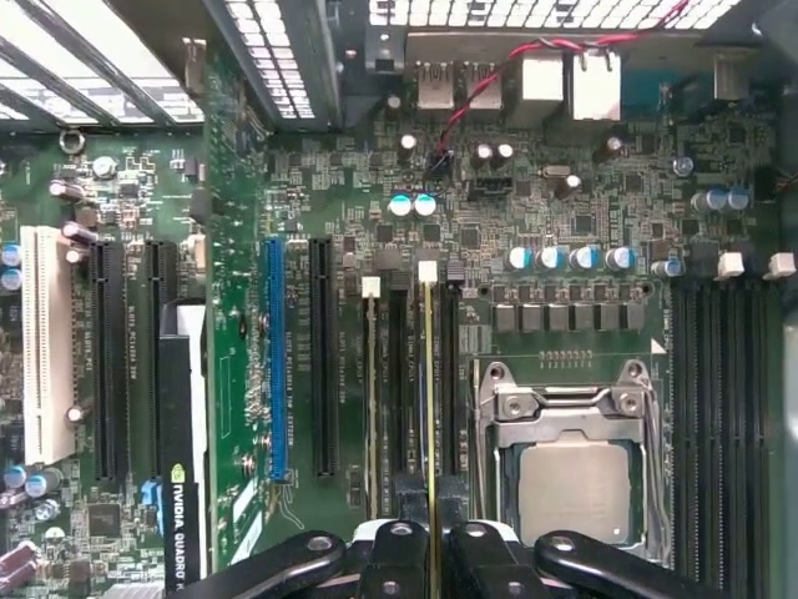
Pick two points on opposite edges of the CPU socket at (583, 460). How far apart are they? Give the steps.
True size ≈ 6.8 cm
Endpoints: (478, 462), (649, 459)
Apparent size = √((649 - 478)² + (462 - 459)²) = 171 px
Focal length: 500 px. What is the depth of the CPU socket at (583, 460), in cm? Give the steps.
Distance = focal length × true size / apparent size = 500 × 6.8 / 171 = 19.9 cm
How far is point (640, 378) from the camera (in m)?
0.198
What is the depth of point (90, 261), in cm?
18.0
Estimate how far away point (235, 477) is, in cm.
13.7
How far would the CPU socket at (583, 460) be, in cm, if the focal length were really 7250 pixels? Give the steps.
Distance = focal length × true size / apparent size = 7250 × 6.8 / 171 = 288.3 cm
